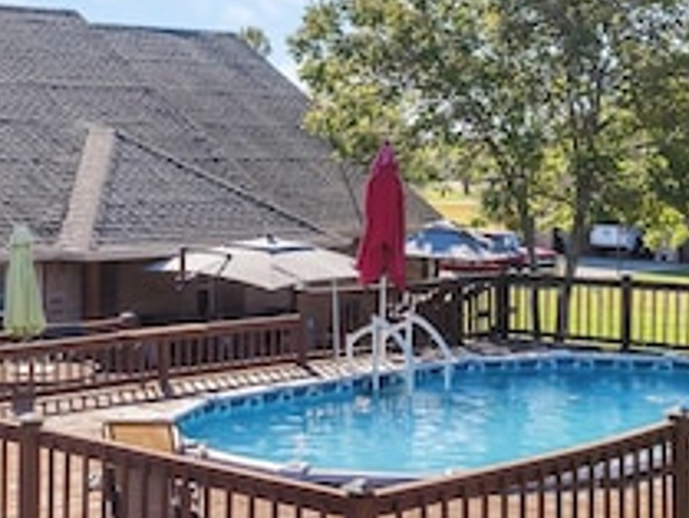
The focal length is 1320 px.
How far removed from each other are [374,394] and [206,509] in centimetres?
910

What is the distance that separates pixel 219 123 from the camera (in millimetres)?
26179

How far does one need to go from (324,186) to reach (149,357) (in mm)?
10543

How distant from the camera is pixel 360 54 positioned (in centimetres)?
2230

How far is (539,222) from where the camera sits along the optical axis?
77.0 ft

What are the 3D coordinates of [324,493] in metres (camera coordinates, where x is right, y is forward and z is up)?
(-0.11, 6.62, -1.18)

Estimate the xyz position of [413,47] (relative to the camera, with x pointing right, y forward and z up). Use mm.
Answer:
(1087, 21628, 3398)

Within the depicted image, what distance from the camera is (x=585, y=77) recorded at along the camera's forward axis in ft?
70.1

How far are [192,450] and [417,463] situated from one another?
286 cm

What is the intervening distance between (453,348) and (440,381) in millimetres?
1889

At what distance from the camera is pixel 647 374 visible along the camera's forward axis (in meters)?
17.9

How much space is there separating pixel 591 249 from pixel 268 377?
3504 centimetres

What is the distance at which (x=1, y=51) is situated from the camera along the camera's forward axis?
82.9ft

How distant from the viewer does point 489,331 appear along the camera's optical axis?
2013 cm

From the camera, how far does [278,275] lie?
1831cm

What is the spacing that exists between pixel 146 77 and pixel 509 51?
8642 mm

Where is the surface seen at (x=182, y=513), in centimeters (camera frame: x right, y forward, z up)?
(-89, 720, -140)

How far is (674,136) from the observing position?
20131 mm
